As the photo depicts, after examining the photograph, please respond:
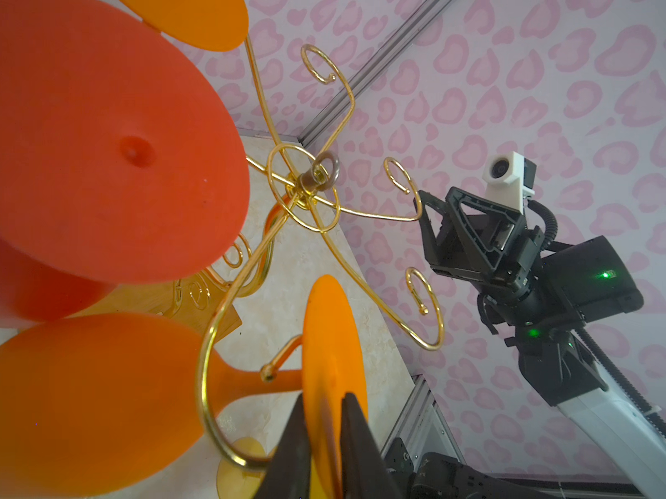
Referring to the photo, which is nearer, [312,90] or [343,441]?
[343,441]

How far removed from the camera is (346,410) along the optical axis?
3.24 inches

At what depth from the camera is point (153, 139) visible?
8.6cm

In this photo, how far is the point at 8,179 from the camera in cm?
5.8

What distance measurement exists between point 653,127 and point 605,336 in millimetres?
368

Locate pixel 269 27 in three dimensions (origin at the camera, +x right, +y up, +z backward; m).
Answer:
(-0.109, 0.357, -0.477)

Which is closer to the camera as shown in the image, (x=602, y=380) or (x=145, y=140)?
(x=145, y=140)

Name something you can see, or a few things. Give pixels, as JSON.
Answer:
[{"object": "wire curl", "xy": [213, 344]}]

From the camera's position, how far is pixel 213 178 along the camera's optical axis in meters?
0.10

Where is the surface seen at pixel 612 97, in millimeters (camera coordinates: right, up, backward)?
(495, 251, -511)

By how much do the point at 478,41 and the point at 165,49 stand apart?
0.70 m

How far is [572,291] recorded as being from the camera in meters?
0.29

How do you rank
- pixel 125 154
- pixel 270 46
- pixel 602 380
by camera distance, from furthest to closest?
pixel 270 46
pixel 602 380
pixel 125 154

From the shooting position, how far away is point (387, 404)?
640 mm

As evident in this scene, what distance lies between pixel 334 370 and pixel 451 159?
67.0 centimetres

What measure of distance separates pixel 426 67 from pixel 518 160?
459 mm

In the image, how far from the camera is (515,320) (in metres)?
0.33

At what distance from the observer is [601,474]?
62.4cm
